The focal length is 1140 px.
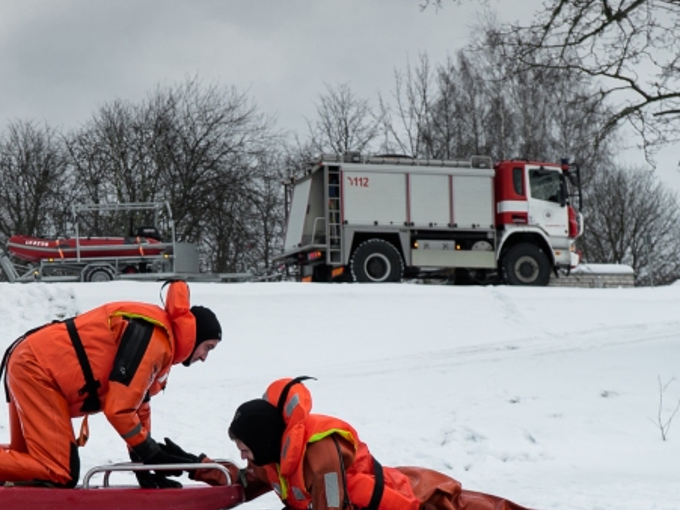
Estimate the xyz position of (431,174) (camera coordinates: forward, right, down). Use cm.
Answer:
(2619, 203, -182)

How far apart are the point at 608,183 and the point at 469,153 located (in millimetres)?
14676

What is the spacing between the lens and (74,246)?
92.3ft

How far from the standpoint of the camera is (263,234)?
140ft

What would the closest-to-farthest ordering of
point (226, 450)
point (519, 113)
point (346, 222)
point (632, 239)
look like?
point (226, 450) → point (346, 222) → point (519, 113) → point (632, 239)

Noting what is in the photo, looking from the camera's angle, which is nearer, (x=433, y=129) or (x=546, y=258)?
(x=546, y=258)

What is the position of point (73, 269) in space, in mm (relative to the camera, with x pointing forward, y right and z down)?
(28201, -6730, 356)

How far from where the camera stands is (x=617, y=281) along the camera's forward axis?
92.2 ft

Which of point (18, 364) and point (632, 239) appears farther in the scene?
point (632, 239)

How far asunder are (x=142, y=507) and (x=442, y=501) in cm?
162

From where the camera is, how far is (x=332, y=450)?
18.5 ft

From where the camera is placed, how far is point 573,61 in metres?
15.9

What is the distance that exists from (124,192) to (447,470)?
3450 centimetres

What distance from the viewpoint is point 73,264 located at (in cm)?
2800

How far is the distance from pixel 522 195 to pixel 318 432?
69.2 feet

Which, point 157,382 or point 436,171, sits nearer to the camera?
point 157,382

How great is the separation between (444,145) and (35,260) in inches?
693

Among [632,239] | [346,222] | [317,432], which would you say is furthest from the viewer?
[632,239]

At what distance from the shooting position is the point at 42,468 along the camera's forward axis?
19.9 ft

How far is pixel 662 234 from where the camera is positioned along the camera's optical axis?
5457 centimetres

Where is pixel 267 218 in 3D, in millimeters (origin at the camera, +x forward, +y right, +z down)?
(42844, -2737, -1394)

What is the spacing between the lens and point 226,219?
42486mm

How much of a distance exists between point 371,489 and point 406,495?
26cm
